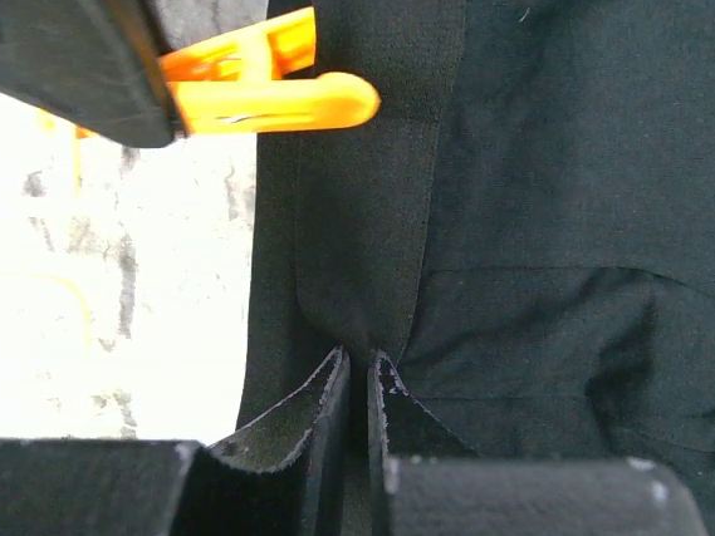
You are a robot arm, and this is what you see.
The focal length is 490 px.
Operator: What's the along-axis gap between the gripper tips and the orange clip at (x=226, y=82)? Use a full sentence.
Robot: The orange clip at (x=226, y=82) lies ahead of the gripper tips, along the gripper axis, by 2.3 centimeters.
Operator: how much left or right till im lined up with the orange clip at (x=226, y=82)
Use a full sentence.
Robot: To be in line with the orange clip at (x=226, y=82), the fingertips should slide 2.8 centimeters left.
